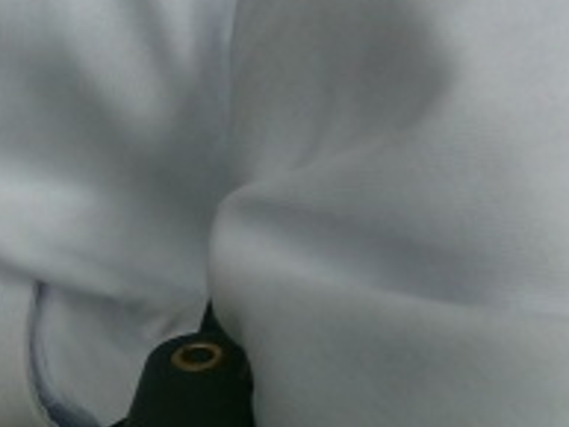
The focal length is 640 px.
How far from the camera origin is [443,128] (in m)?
0.07

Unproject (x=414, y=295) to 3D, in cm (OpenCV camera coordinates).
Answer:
(1.4, 0.9, 6.7)

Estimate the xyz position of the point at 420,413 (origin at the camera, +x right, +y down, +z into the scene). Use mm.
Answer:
(13, 19, 61)

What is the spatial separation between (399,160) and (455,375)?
0.02 metres

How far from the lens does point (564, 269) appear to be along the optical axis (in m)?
0.06

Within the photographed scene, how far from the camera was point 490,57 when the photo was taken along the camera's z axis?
0.215 feet

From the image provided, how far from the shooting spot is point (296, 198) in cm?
7.9

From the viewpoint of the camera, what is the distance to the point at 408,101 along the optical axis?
0.07 metres

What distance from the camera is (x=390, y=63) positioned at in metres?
0.07

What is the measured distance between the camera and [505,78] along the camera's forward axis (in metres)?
0.07

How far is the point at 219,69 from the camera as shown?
106 millimetres

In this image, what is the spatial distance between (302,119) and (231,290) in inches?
0.98

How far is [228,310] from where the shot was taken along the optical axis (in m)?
0.09

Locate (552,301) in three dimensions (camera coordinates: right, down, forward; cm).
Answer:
(2.7, 0.9, 6.2)

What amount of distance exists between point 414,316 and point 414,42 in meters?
0.03

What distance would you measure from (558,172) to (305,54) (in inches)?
1.54

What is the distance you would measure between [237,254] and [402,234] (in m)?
0.03
